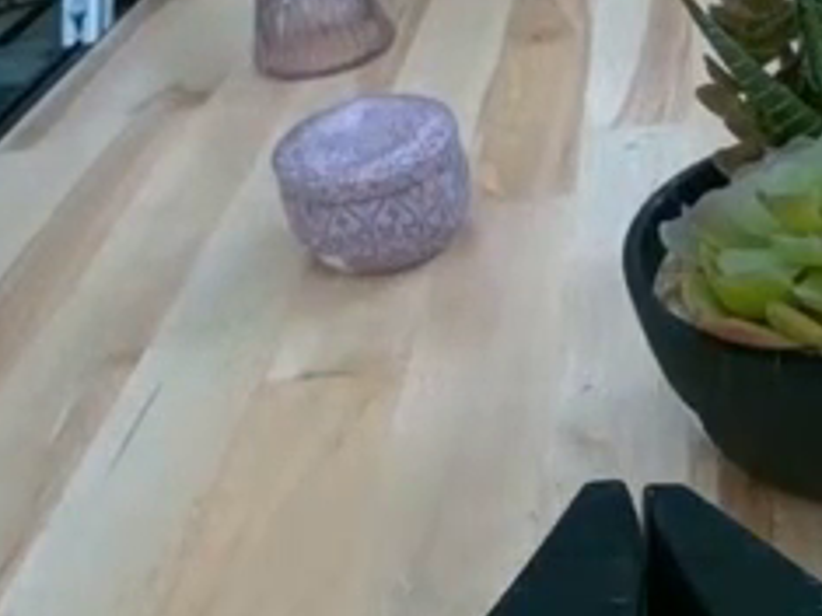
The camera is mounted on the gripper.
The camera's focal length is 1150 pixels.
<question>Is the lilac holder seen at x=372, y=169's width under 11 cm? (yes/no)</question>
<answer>Yes.</answer>
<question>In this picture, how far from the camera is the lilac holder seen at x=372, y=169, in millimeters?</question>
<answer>352 mm.</answer>
